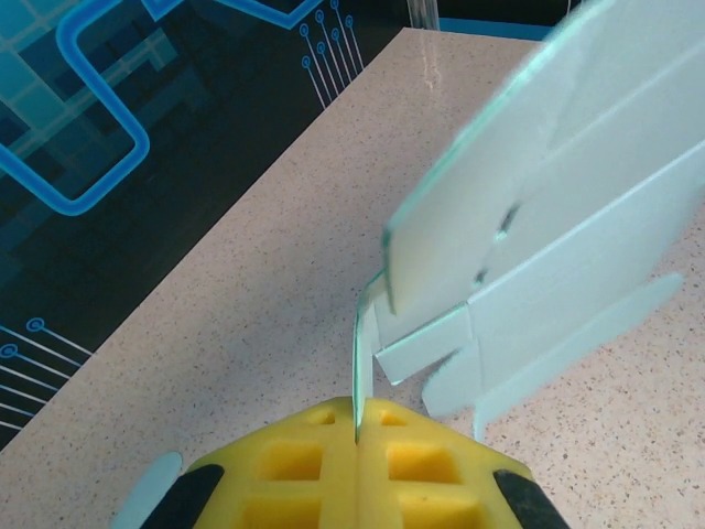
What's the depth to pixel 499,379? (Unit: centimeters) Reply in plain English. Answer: Its depth is about 31.8 cm.
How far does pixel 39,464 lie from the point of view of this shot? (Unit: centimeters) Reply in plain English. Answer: I'd estimate 47.9 cm.
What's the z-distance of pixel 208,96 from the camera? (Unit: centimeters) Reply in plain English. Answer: Roughly 54.6 cm.
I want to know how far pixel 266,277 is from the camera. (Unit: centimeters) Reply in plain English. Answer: 54.2 cm, roughly.
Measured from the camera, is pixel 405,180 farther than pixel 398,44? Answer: no
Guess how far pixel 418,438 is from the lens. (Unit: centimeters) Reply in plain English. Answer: About 7.2 cm from the camera.
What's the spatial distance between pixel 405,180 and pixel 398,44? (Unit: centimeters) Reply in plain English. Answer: ~34.0 cm
